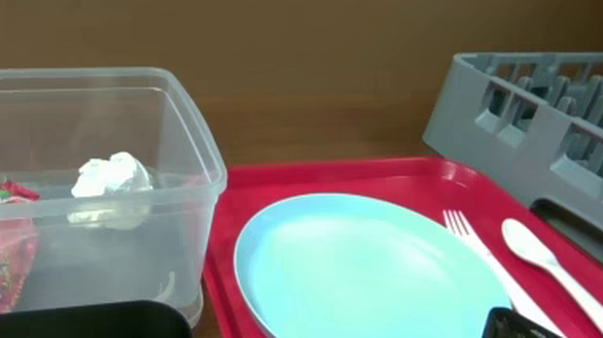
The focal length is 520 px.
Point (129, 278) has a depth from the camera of 10.9 inches.
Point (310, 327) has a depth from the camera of 13.0 inches.
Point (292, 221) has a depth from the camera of 16.3 inches.
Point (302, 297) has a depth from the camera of 13.9 inches.
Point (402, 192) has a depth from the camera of 19.5 inches.
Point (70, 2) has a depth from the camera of 20.1 inches.
